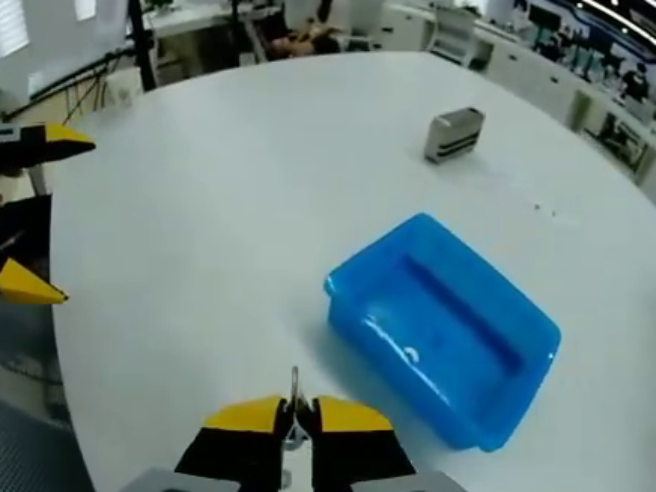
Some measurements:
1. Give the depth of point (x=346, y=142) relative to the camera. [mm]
approx. 444 mm
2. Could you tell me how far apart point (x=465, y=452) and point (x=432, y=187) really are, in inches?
approx. 12.1 in
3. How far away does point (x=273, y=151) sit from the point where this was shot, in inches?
approx. 16.2 in
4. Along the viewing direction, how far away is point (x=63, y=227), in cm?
approx. 28.7 cm
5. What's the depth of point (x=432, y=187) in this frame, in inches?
approx. 15.4 in
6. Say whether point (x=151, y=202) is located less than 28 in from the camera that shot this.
yes
